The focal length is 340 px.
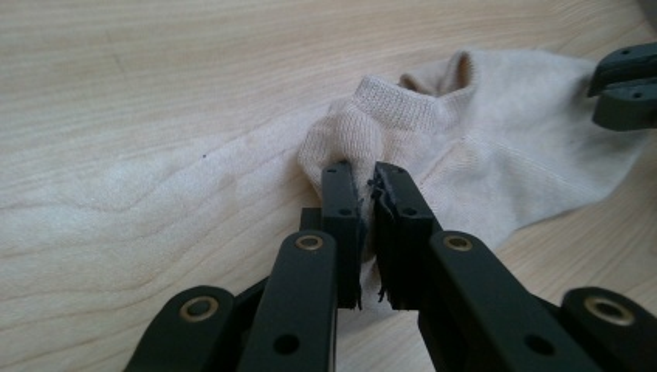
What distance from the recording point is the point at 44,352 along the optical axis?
0.094 meters

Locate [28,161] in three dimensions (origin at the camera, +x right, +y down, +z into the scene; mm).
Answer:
(-92, -7, 102)

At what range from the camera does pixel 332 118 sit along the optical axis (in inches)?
4.40

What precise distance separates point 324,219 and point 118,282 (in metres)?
0.071

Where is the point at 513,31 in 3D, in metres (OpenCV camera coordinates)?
(0.104, -0.087, 0.188)

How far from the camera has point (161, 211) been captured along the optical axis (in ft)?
0.364

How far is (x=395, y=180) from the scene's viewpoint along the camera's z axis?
0.095m

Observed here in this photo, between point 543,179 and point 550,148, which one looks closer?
point 543,179

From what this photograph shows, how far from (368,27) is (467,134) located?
69mm

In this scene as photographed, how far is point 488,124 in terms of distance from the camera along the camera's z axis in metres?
0.137

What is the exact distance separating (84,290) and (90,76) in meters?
0.070

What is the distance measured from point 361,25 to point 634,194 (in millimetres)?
180

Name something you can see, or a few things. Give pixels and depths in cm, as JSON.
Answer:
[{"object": "sock", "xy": [481, 148], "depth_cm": 12.6}]

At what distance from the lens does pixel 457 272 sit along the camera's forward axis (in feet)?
0.211

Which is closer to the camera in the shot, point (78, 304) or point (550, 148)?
point (78, 304)

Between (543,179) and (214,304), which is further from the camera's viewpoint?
(543,179)

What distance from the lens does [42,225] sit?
0.100 metres

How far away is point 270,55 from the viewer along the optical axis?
0.447ft
